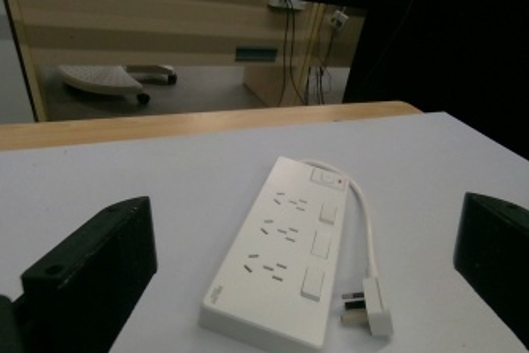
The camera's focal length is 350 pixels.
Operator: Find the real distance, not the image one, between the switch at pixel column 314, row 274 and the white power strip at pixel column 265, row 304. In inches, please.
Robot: 2 inches
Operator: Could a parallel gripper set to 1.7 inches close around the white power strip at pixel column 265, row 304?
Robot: no
